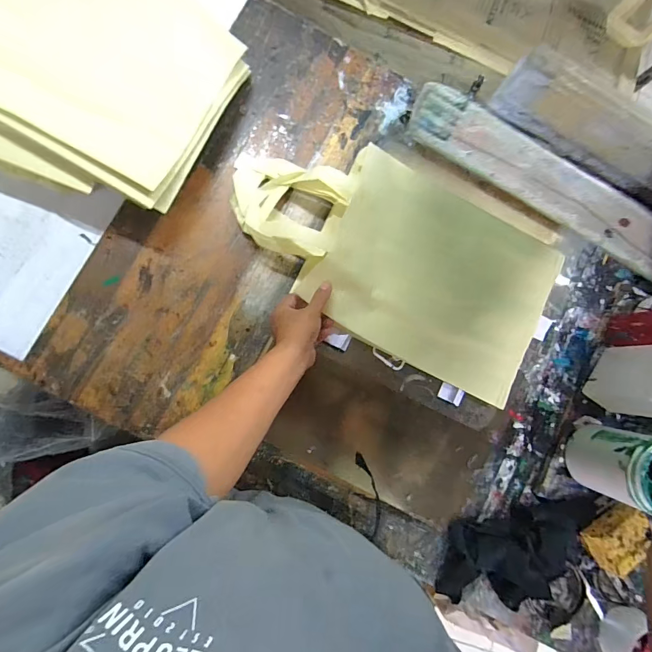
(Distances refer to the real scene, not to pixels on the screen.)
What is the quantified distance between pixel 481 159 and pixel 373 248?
0.34 metres

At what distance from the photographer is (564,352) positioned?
65.6cm

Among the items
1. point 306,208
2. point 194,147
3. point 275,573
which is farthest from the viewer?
point 306,208

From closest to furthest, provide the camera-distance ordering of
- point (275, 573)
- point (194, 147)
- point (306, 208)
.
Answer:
point (275, 573), point (194, 147), point (306, 208)

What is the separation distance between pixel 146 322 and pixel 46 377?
0.17 m

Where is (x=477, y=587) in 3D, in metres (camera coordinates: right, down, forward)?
(0.245, 0.422, 0.609)

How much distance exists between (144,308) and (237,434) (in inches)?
12.21

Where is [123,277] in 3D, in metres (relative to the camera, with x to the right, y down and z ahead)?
(-0.318, -0.076, 0.595)

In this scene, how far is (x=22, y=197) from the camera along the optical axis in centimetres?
56.6

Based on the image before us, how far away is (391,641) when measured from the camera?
0.27m

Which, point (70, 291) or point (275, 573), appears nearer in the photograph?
point (275, 573)

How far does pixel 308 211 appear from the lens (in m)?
0.64

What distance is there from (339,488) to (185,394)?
28.6 centimetres

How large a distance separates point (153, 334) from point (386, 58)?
5.303 feet

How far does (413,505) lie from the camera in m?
0.61

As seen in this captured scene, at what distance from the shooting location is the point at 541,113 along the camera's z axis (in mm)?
270

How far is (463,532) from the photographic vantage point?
0.61m

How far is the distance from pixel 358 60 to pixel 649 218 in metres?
0.59

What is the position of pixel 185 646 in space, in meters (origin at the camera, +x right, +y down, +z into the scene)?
(-0.068, 0.154, 0.182)

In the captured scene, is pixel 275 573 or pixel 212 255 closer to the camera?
pixel 275 573

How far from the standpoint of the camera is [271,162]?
63.4 cm

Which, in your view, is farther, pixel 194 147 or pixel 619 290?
pixel 619 290

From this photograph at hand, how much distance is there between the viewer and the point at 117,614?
0.18m
